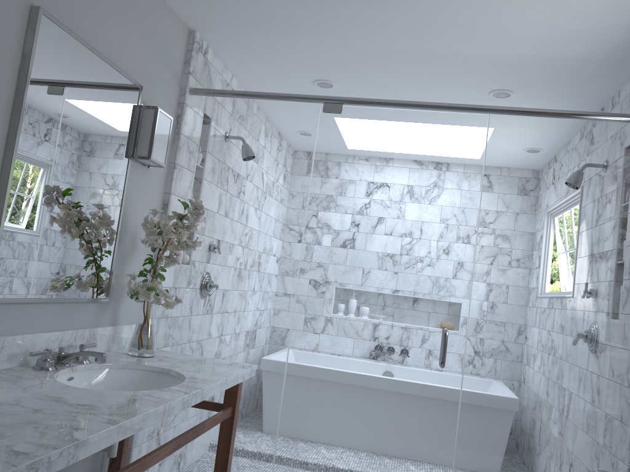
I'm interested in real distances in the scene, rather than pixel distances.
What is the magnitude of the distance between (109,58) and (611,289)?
4912 mm

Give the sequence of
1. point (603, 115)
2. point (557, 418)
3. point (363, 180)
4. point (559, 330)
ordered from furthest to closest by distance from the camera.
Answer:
1. point (363, 180)
2. point (559, 330)
3. point (557, 418)
4. point (603, 115)

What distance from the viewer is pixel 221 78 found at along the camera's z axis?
3.30m

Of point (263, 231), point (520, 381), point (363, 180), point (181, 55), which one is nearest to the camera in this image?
point (181, 55)

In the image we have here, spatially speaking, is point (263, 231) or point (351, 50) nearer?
point (351, 50)

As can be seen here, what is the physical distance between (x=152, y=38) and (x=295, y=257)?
486 centimetres

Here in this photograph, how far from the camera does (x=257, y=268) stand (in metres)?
6.66

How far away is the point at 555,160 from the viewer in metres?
7.19

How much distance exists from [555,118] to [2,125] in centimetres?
653

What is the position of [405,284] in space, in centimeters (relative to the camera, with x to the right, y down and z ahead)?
(113, 60, 678)

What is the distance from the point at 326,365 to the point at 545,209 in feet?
11.3

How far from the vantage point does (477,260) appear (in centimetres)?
692

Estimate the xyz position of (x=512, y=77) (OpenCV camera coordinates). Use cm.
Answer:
(108, -87, 298)

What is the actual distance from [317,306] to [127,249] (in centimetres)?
444

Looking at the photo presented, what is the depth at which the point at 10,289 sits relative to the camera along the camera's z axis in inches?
70.8

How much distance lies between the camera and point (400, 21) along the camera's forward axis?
2.54m

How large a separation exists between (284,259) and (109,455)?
538 centimetres

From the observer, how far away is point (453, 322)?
21.7 feet

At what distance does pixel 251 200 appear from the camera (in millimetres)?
6865

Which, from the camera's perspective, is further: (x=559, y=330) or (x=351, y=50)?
(x=559, y=330)

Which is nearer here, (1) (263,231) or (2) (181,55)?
(2) (181,55)

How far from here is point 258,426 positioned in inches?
230

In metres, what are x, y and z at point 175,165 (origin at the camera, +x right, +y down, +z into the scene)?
(-0.73, -0.37, 2.84)
